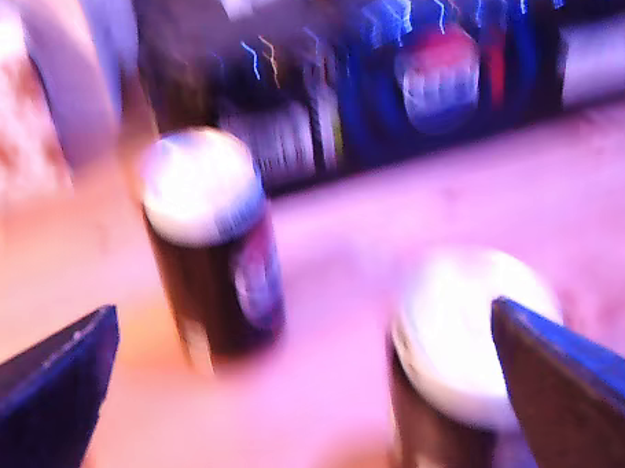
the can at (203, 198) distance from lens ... 29.2 cm.
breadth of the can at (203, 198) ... 5.9 cm.
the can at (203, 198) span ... 12.6 cm.
